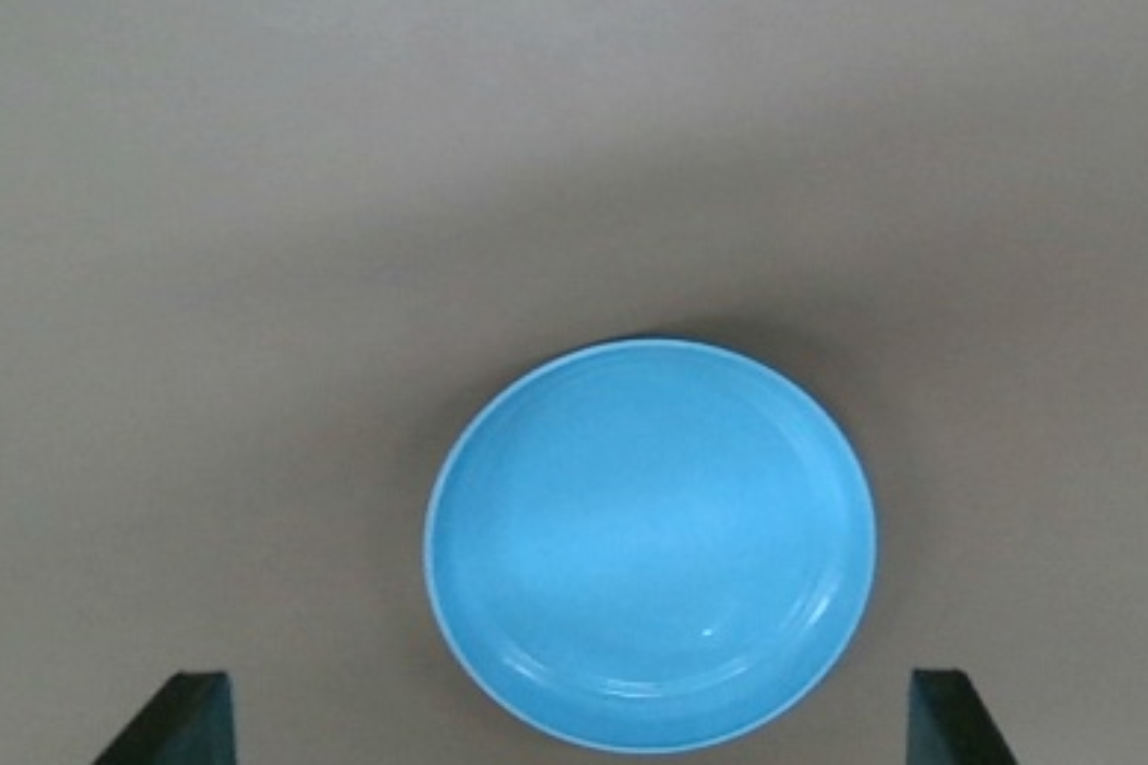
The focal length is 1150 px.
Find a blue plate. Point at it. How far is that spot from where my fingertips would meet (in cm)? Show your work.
Where the fingertips would meet: at (574, 697), depth ≈ 16.4 cm
Blue plate: at (653, 515), depth ≈ 51.9 cm
Ahead = object depth − fingertip depth = 51.9 − 16.4 = 35.5 cm
Right of the fingertips ≈ 1.4 cm
Down from the fingertips ≈ 5.2 cm
Straight-line distance = √(ahead² + right² + down²) = √(35.5² + 1.4² + 5.2²) = 35.9 cm
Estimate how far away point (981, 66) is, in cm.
48.9
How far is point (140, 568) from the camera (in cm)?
51.7
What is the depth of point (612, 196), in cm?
49.3
